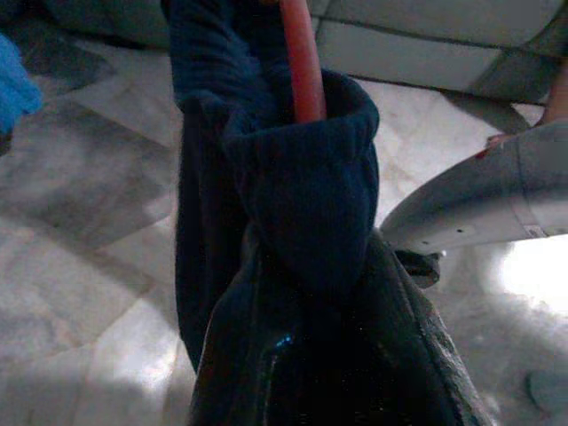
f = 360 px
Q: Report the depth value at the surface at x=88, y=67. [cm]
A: 99.4
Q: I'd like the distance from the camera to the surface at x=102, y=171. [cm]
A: 86.9
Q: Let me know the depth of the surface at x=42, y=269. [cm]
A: 73.9
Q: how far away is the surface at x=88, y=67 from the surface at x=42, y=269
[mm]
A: 582
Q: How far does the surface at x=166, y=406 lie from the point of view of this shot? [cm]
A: 65.8
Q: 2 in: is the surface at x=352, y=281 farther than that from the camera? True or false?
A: True
